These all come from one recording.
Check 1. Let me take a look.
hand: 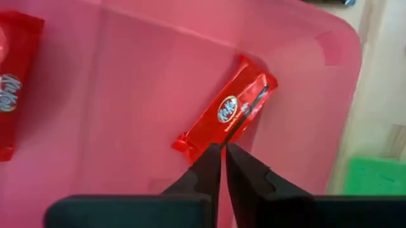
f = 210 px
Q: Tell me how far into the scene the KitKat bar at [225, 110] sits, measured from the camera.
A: 14.6 cm
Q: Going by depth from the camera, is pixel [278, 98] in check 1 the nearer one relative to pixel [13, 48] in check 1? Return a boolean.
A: False
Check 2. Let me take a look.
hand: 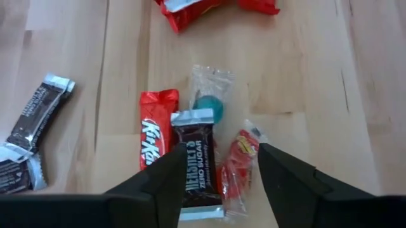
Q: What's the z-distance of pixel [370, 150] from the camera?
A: 15.5 cm
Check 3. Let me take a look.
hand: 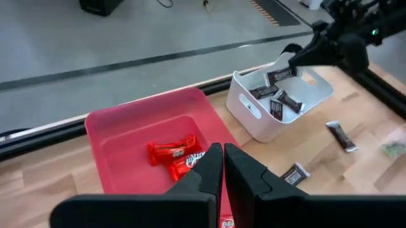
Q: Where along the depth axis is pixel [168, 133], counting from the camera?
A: 36.7 cm
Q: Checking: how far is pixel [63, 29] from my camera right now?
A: 174.8 cm
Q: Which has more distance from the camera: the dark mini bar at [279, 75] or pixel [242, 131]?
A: The dark mini bar at [279, 75]
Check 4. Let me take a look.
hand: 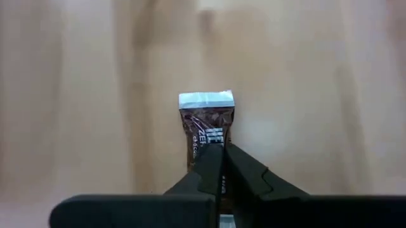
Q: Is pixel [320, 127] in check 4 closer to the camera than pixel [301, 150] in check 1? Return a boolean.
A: True
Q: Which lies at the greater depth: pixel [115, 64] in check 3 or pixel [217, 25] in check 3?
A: Pixel [217, 25] in check 3
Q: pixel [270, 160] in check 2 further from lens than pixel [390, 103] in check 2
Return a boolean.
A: False
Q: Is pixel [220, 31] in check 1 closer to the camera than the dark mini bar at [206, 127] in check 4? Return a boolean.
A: False
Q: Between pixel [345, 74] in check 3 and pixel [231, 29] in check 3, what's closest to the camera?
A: Pixel [345, 74] in check 3
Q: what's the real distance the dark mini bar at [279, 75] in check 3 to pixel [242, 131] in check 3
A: 17.3 cm
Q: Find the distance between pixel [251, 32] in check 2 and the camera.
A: 18.5 cm
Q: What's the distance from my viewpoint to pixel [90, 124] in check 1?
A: 13.7 cm
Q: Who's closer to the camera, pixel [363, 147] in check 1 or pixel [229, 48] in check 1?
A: Pixel [229, 48] in check 1
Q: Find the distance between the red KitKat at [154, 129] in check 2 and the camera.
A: 15.7 cm
